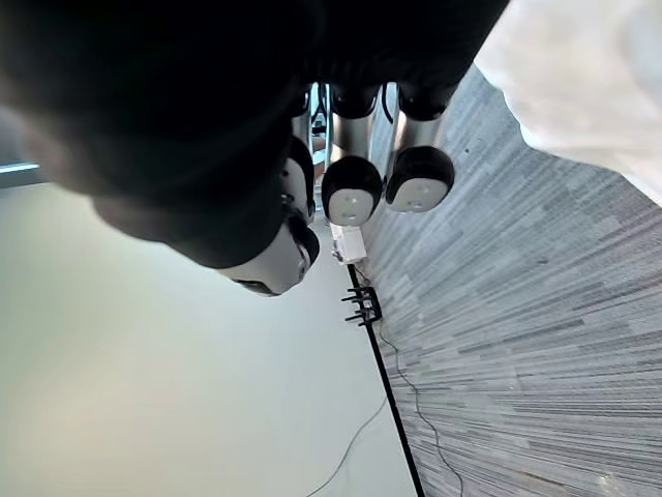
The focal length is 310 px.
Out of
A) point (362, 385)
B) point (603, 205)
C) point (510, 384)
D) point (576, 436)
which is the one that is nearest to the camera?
point (603, 205)

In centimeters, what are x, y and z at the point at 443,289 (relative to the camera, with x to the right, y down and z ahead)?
(56.3, 13.3, 145.8)

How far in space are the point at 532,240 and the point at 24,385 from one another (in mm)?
2672

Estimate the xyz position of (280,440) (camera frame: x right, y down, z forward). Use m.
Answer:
(-0.275, 1.179, 2.051)

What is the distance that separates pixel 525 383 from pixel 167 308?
6.814 feet

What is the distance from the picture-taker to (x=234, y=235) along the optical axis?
0.235 ft

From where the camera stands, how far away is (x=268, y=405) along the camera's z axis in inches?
82.97

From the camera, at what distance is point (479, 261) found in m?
1.182

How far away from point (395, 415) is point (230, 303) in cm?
145.9

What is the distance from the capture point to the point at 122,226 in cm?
6.4

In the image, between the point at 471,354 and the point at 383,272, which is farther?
the point at 383,272

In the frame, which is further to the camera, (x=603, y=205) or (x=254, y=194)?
(x=603, y=205)

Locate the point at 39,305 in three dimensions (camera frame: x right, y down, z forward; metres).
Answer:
(-1.798, 0.287, 1.970)

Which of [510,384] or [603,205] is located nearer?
[603,205]

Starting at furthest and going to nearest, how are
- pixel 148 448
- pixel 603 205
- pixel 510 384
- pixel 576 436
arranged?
pixel 148 448, pixel 510 384, pixel 576 436, pixel 603 205

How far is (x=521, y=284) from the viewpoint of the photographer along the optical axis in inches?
39.46

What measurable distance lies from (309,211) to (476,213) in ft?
3.897

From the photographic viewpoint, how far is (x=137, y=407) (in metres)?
1.919

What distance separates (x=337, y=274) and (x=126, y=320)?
1.535 metres

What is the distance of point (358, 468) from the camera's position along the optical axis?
6.899 ft

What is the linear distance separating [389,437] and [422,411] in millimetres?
461

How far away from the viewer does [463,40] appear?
0.064 meters

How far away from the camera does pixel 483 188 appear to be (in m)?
1.089
